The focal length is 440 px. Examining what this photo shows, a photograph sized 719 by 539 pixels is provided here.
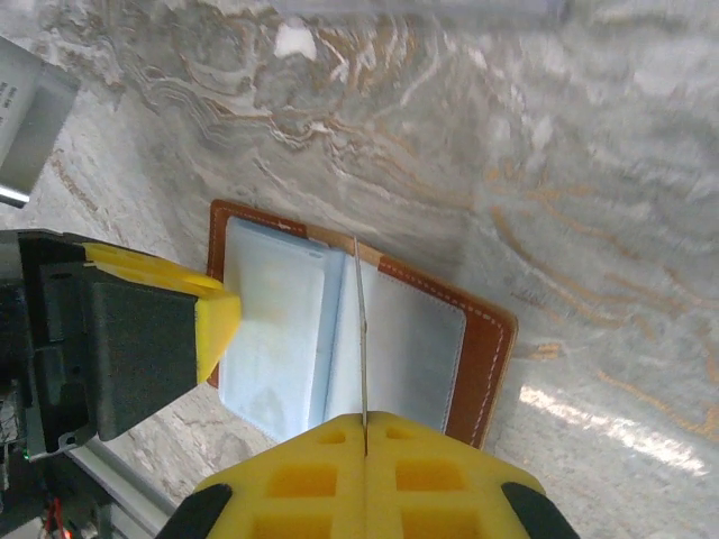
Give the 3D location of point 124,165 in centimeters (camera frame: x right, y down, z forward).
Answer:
(-13.8, -6.1, 25.4)

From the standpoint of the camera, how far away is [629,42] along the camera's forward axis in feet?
0.386

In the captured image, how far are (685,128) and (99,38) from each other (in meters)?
0.282

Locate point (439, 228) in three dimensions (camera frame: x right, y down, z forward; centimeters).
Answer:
(2.8, -1.5, 15.8)

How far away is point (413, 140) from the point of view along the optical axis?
15.6cm

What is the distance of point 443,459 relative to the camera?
0.071m

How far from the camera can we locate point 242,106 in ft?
0.645

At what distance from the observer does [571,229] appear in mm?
135

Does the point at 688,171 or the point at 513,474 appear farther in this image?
the point at 688,171

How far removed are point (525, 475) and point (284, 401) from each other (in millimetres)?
145

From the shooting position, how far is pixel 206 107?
20.9 centimetres

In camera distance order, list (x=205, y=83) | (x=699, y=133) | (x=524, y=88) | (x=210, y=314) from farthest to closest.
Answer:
1. (x=205, y=83)
2. (x=210, y=314)
3. (x=524, y=88)
4. (x=699, y=133)

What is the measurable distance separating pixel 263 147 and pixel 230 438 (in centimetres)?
16.4

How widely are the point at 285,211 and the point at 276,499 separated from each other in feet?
0.484

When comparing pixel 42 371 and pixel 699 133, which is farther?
pixel 42 371

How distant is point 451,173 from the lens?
151 millimetres

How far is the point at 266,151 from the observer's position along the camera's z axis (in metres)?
0.194
